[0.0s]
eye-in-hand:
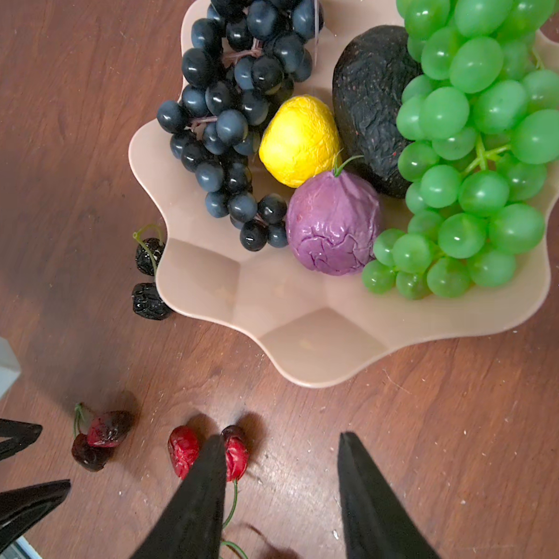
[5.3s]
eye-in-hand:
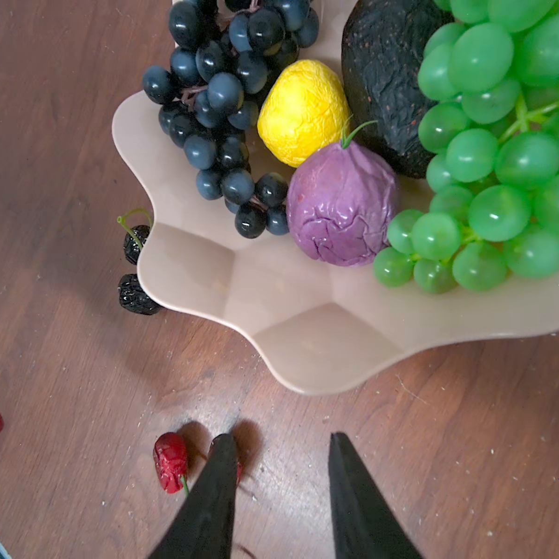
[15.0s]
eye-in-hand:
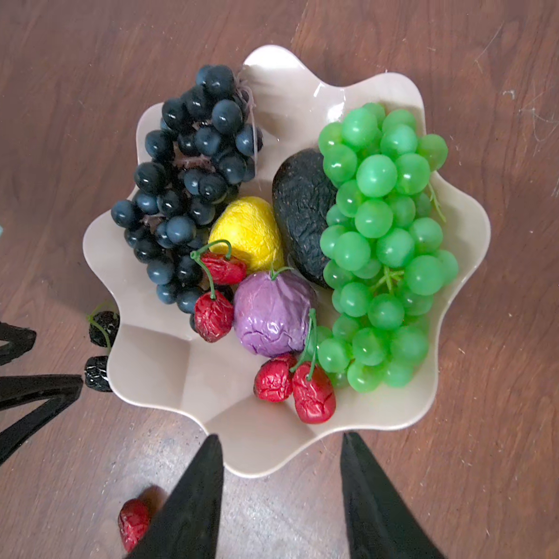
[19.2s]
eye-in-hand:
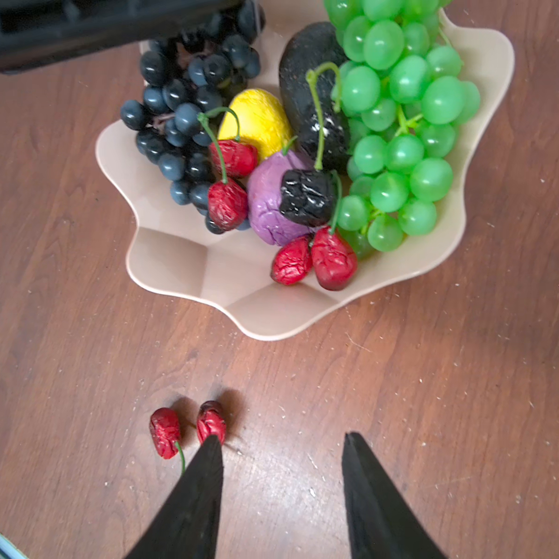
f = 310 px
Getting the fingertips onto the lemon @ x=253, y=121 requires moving 2 cm left, 8 cm up and 17 cm forward.
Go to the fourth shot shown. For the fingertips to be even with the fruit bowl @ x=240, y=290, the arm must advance 12 cm.
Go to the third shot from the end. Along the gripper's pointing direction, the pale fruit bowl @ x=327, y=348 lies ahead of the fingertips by 5 cm.
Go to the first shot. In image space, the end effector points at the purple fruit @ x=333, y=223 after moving up.
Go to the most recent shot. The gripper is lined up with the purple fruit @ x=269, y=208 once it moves 1 cm left and 3 cm up.
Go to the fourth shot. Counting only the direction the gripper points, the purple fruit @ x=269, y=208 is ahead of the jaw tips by 13 cm.
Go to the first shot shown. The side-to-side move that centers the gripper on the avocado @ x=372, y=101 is 5 cm right.
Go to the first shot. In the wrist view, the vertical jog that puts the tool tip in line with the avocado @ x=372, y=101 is 9 cm up.
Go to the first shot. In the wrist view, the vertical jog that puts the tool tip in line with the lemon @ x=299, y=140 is 7 cm up.
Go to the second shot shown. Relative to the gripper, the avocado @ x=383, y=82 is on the right.
